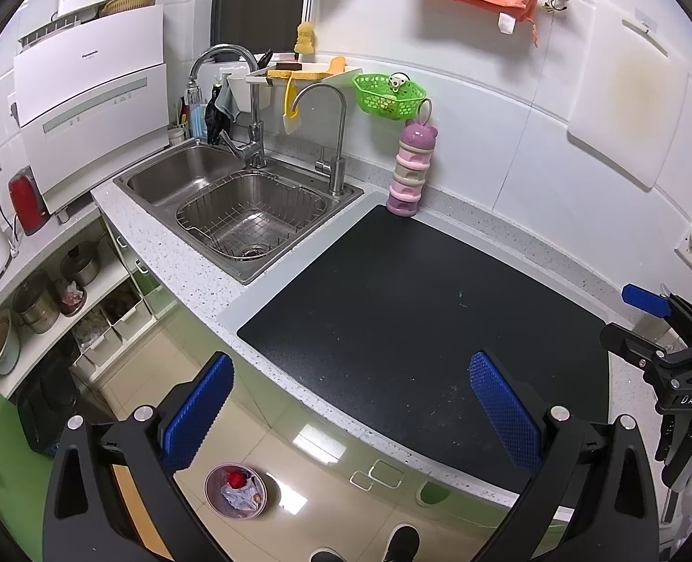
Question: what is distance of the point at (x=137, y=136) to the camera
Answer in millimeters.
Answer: 691 mm.

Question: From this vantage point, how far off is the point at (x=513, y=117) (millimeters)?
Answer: 436 mm.

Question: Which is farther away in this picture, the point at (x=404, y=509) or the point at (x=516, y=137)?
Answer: The point at (x=404, y=509).

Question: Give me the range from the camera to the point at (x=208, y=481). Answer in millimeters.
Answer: 695 mm.

